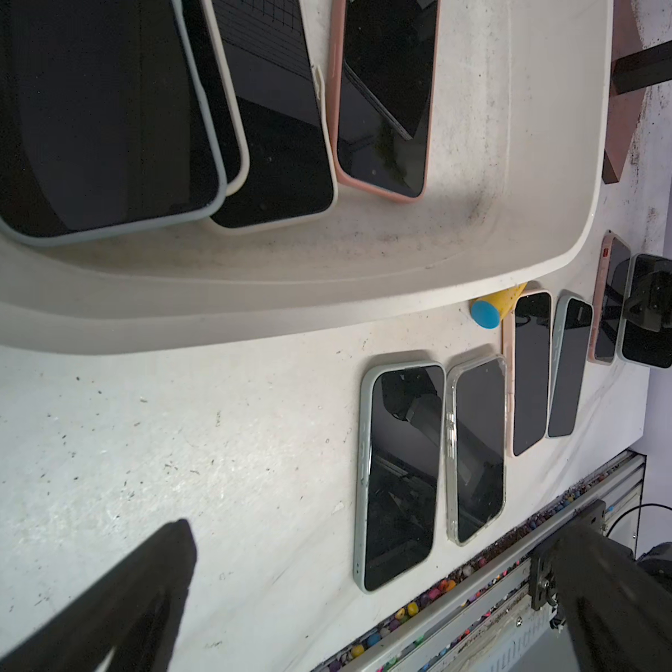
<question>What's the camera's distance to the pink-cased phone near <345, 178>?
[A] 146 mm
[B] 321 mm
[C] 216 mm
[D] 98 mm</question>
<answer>C</answer>
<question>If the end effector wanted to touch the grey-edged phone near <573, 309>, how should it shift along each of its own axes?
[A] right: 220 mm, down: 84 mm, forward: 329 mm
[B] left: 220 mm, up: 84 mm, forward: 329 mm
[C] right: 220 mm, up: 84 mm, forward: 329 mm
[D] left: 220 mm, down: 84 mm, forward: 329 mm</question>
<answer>A</answer>
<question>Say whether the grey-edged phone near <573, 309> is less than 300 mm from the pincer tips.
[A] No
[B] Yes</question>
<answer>A</answer>
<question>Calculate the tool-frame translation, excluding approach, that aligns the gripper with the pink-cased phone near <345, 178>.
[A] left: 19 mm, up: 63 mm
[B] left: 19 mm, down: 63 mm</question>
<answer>A</answer>
